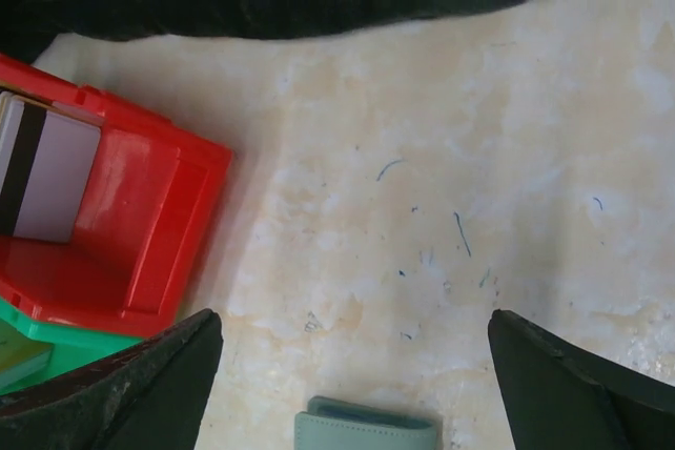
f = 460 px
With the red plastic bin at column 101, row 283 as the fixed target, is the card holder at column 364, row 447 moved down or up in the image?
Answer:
up
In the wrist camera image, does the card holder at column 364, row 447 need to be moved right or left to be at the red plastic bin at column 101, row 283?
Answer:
left
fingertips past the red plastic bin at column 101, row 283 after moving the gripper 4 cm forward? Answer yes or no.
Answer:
no
